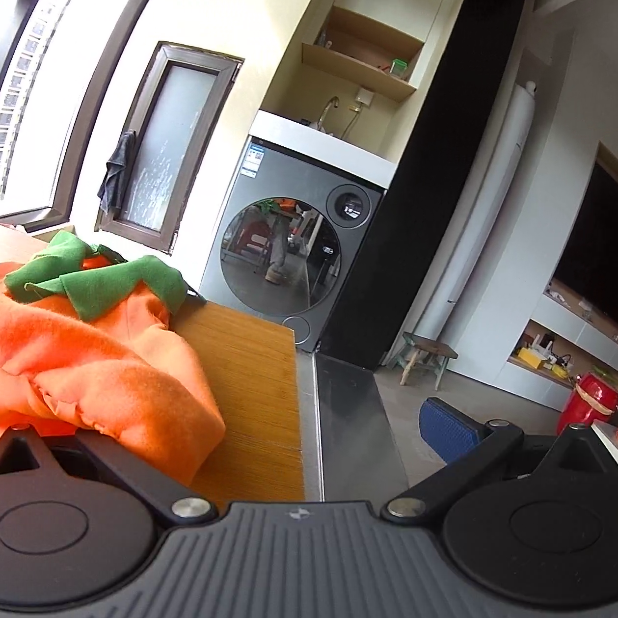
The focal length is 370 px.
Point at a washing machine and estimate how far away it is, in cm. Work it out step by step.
Pixel: (307, 193)
Edge pixels: (225, 201), (354, 259)
Size in the image = √((354 - 225)² + (259 - 201)²) = 141 px
True size ≈ 59.2 cm
Distance = focal length × true size / size in the image = 370 × 59.2 / 141 = 155.3 cm
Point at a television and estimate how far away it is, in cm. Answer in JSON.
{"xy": [604, 237], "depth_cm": 172.5}
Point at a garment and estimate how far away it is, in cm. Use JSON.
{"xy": [118, 166], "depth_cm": 139.6}
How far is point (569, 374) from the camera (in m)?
2.127
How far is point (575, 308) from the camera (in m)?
1.910
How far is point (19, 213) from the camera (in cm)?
122.0
